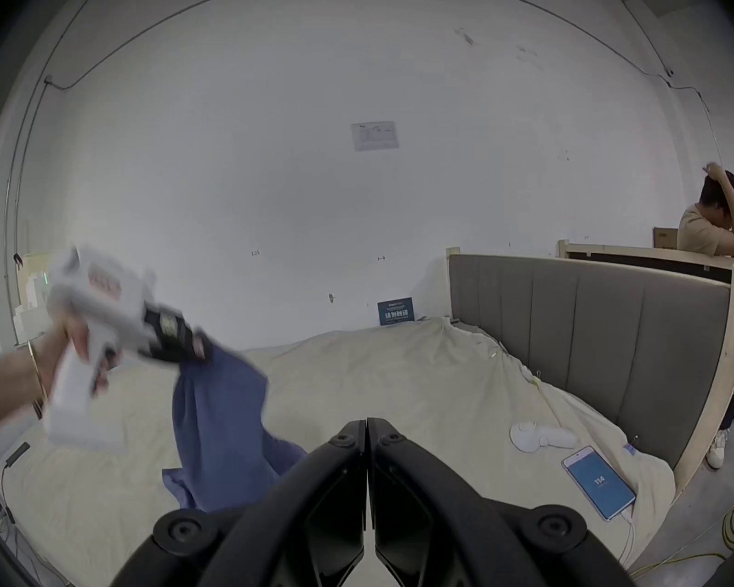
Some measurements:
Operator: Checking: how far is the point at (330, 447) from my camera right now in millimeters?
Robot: About 79 millimeters
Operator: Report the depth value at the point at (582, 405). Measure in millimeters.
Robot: About 362 millimeters
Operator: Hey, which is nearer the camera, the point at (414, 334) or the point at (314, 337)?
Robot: The point at (414, 334)
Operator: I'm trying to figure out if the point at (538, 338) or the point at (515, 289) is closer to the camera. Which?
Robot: The point at (538, 338)
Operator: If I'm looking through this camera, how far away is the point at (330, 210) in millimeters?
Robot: About 1218 millimeters
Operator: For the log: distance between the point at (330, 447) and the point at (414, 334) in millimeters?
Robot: About 985 millimeters
